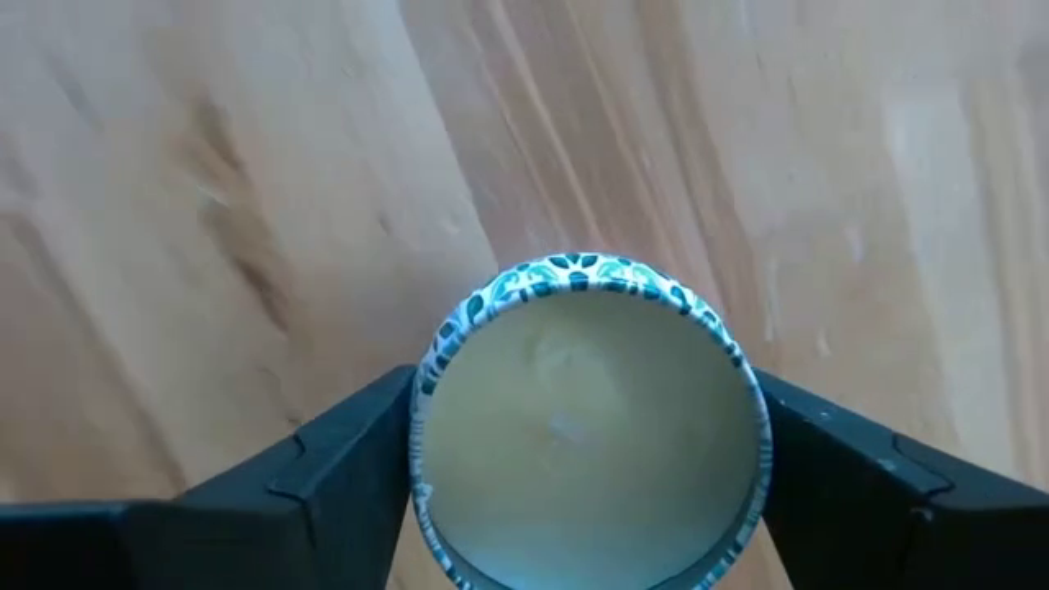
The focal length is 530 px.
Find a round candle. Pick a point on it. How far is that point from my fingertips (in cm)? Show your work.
Where the fingertips would meet: at (586, 386), depth ≈ 10.9 cm
Round candle: at (592, 433), depth ≈ 8.9 cm
Ahead = object depth - fingertip depth = 8.9 - 10.9 = -2.0 cm
Right of the fingertips ≈ -0.1 cm
Down from the fingertips ≈ 0.4 cm
Straight-line distance = √(ahead² + right² + down²) = √((-2.0)² + (-0.1)² + 0.4²) = 2.0 cm
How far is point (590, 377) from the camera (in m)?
0.087
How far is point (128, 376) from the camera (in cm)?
12.4
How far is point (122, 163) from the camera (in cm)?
11.5
